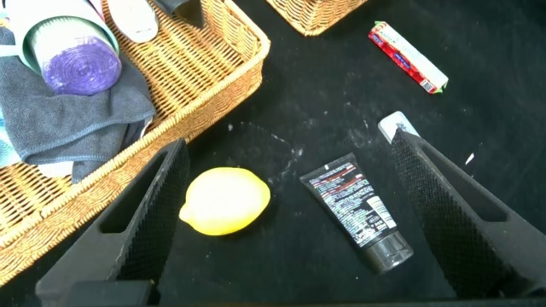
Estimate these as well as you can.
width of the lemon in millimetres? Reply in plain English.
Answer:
Best guess: 68 mm.
